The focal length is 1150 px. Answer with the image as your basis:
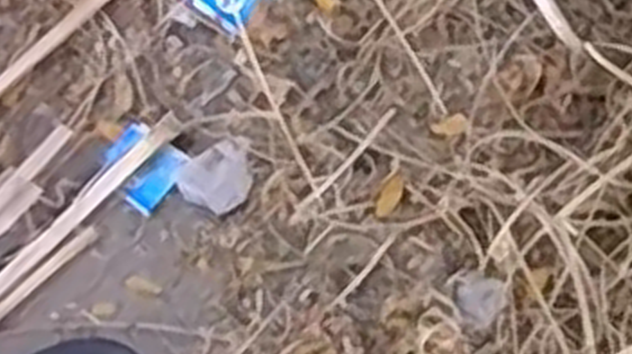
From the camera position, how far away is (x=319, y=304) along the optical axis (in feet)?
2.973

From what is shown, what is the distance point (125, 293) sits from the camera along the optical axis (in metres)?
0.928

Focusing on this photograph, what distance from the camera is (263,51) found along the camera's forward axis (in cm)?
98.5

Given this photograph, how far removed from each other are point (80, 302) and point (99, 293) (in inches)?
0.65

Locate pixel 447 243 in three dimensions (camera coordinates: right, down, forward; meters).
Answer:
(0.104, 0.053, 0.907)

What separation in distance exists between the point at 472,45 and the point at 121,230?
0.327m

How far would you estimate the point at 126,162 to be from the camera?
0.964 metres

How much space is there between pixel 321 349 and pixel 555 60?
0.302m

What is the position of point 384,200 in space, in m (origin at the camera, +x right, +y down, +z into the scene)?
(0.055, 0.019, 0.923)

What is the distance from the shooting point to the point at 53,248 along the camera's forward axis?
0.938 m

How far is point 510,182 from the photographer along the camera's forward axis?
2.986ft

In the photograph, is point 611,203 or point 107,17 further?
point 107,17

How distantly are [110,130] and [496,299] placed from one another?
0.350 m

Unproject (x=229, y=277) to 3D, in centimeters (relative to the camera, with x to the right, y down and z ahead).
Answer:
(-6.8, 8.0, 92.9)

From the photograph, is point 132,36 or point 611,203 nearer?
point 611,203

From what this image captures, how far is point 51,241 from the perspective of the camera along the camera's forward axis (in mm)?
940

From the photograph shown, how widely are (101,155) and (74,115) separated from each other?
4.6 cm

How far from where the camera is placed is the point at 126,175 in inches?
37.81

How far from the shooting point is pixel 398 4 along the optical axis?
0.970 m

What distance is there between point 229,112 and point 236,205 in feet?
0.268
